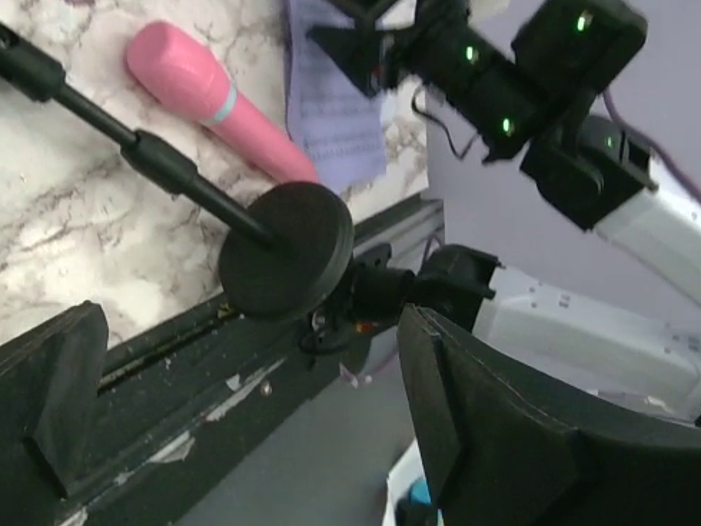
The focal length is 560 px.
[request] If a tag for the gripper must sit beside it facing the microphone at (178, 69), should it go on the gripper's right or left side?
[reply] left
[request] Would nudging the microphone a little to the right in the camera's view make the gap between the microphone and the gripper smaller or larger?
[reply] smaller
